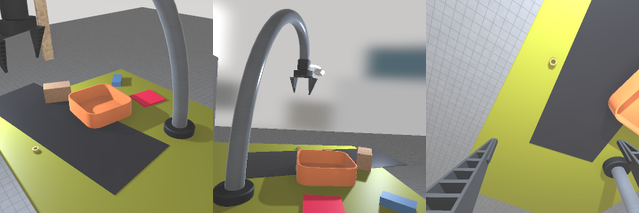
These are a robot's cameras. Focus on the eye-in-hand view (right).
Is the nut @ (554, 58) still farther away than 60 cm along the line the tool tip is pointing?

nope

